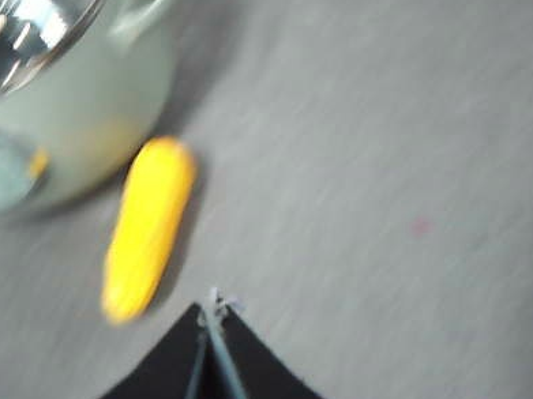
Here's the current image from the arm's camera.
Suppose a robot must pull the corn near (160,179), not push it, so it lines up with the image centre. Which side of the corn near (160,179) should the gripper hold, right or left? right
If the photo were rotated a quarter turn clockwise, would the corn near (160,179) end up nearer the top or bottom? top
